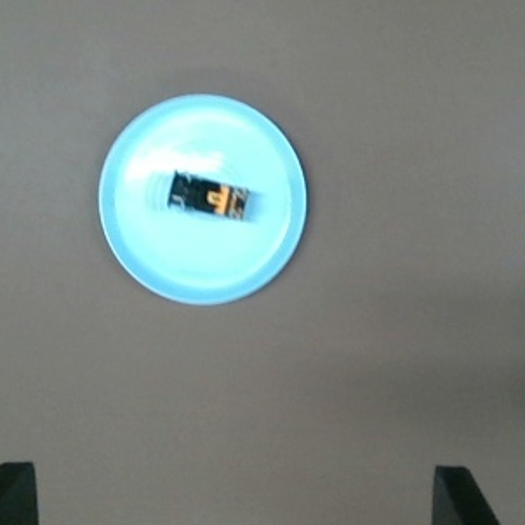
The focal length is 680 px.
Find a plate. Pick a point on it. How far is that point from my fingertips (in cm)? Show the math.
Where the fingertips would meet: at (234, 503), depth ~ 16.4 cm
Plate: at (150, 251), depth ~ 62.2 cm
Forward = object depth - fingertip depth = 62.2 - 16.4 = 45.8 cm
Right of the fingertips ~ -10.6 cm
Down from the fingertips ~ -6.0 cm
Total distance = sqrt(forward**2 + right**2 + down**2) = sqrt(45.8**2 + (-10.6)**2 + (-6.0)**2) = 47.4 cm
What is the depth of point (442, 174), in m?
0.618
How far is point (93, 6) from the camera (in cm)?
61.5
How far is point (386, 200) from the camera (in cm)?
62.0
